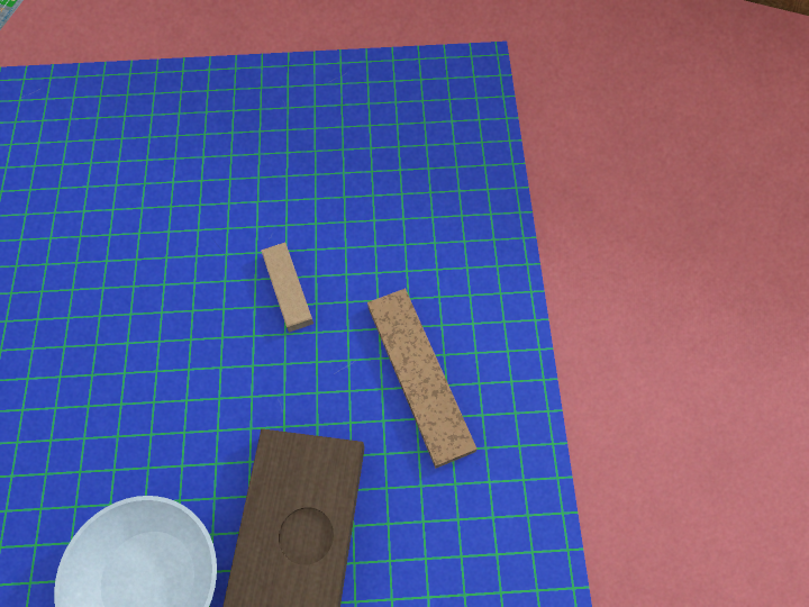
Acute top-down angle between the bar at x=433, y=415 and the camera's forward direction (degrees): 21
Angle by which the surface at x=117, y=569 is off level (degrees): 0
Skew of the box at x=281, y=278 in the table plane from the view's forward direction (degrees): 19
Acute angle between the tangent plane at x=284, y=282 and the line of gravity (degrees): 90
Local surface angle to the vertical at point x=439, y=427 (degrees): 90
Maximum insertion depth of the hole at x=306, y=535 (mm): 4
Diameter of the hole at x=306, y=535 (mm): 31
